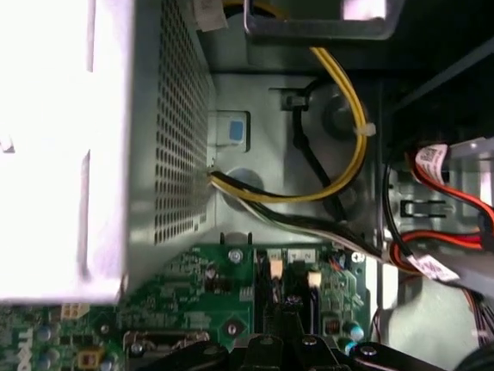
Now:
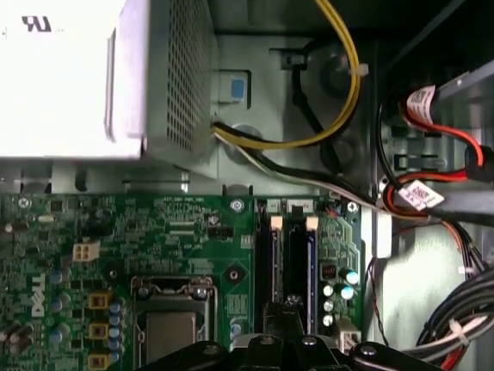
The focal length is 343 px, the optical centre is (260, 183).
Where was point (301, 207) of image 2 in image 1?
[303, 260]
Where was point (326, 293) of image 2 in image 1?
hidden
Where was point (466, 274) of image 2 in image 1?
[480, 337]
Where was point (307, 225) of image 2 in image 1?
[309, 281]
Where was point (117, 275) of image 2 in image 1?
[109, 329]
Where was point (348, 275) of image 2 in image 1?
[352, 330]
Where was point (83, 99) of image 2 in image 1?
[53, 232]
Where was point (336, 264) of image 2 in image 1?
[340, 318]
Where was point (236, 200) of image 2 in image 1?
[234, 250]
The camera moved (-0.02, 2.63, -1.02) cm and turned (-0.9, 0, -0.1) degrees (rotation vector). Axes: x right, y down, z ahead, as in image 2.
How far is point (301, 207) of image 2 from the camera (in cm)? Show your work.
Same point in image 1: (303, 260)
Lens distortion: small
Without the rotation = (303, 260) rotated by (0.9, 0, 0.1) degrees = (303, 254)
Disparity in y = 254 - 207 = 47 px
Pixels from centre = 254 - 183 = 71 px
Depth = (focal length * move down - pixels from centre * move ahead) / disparity = (343 * 2.63 - 71 * (-1.02)) / 47 = (902.09 - (-72.42)) / 47 = 974.51 / 47 = 20.7 cm
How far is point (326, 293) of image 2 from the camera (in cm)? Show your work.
Same point in image 1: hidden, so can't triangulate
Estimated depth ~ 20.3 cm
